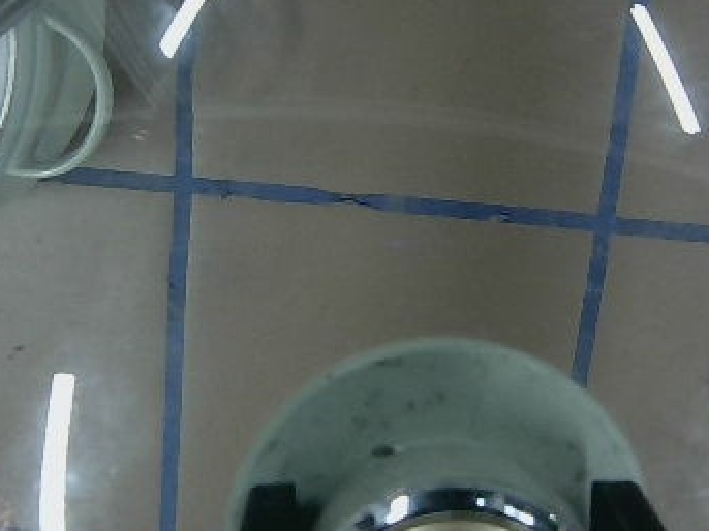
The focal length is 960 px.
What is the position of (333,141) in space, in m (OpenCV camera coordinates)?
(-0.011, -0.068, 0.520)

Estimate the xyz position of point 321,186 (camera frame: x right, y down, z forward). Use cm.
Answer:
(-1.8, -4.3, 52.9)

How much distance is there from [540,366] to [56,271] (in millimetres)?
449

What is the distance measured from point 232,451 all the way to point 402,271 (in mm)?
153

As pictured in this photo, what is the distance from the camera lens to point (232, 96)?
0.510 meters

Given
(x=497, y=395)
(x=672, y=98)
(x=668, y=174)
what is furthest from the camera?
(x=668, y=174)

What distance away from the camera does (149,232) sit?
54.2cm

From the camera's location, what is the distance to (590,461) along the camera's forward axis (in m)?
0.149

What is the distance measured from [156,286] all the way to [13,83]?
0.191 m

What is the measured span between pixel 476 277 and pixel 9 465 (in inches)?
11.90

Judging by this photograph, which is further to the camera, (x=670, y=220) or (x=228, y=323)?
(x=228, y=323)

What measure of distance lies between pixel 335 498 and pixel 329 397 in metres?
0.016

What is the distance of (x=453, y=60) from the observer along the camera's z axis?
0.478 meters

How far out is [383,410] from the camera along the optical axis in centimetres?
14.6

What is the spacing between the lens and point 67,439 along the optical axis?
588mm

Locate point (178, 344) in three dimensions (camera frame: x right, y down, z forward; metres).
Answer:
(-0.102, 0.045, 0.564)

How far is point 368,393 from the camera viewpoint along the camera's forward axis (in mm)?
147

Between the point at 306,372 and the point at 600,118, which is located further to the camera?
the point at 306,372

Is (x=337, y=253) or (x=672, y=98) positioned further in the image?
(x=337, y=253)

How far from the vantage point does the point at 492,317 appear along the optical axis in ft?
1.800

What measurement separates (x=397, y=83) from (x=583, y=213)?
12.8 cm

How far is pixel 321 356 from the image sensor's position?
0.562m

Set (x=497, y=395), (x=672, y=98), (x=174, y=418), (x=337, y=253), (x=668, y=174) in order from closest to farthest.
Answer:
(x=497, y=395), (x=672, y=98), (x=668, y=174), (x=337, y=253), (x=174, y=418)
